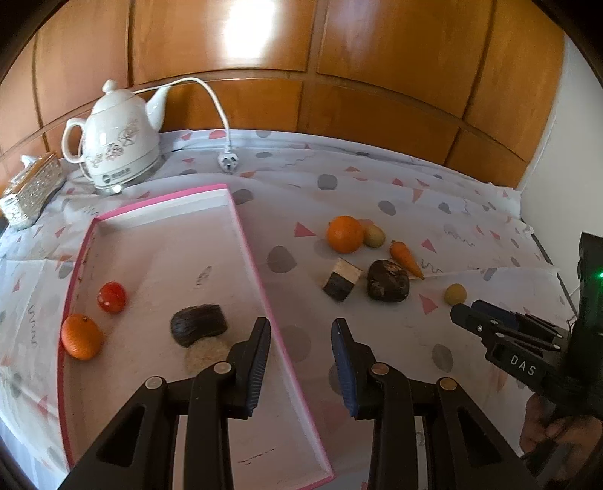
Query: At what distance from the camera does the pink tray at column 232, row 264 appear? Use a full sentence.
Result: The camera is separated from the pink tray at column 232, row 264 by 8.5 in.
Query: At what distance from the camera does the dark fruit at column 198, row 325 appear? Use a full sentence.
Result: The camera is separated from the dark fruit at column 198, row 325 by 5.4 in.
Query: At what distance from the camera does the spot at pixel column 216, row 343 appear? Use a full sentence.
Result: The camera is separated from the spot at pixel column 216, row 343 by 5.4 in.
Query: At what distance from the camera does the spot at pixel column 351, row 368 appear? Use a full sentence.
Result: The camera is separated from the spot at pixel column 351, row 368 by 3.1 in.
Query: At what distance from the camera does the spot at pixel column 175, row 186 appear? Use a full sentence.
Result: The camera is separated from the spot at pixel column 175, row 186 by 11.0 in.
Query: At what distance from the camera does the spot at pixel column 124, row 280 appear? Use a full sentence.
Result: The camera is separated from the spot at pixel column 124, row 280 by 7.2 in.
